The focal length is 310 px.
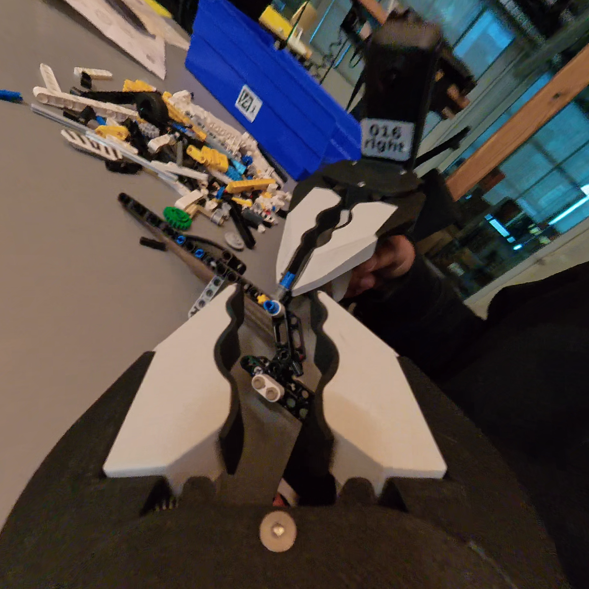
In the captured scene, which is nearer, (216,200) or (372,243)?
(372,243)

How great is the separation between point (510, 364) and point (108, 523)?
0.955 ft

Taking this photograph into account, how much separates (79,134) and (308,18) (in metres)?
4.332

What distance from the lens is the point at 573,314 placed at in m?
0.252

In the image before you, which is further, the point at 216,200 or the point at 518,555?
the point at 216,200

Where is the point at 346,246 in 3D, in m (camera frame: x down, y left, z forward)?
(-0.027, -0.030, 0.185)

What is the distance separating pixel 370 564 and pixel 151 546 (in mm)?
34

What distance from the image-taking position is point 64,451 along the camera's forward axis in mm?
61

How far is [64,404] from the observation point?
0.390 feet

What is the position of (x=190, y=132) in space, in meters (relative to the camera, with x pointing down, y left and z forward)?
(-0.165, 0.109, 0.332)

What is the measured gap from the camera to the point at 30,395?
11.4 centimetres

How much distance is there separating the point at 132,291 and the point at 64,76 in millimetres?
243

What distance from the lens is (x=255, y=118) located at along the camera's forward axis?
1.642 ft

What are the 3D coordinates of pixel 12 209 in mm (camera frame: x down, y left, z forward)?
(-44, 151, 164)

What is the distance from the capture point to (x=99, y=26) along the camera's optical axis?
1.229 ft

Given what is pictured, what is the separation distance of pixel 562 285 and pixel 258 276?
0.924 feet

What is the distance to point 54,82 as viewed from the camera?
0.260 metres

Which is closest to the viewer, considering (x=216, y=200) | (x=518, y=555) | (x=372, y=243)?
(x=518, y=555)

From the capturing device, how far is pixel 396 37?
0.663 ft

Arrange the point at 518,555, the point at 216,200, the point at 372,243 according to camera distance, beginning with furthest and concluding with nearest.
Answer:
the point at 216,200 → the point at 372,243 → the point at 518,555

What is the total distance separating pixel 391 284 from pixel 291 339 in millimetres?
183

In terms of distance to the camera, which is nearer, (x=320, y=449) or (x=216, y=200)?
(x=320, y=449)

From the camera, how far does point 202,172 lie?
298 millimetres
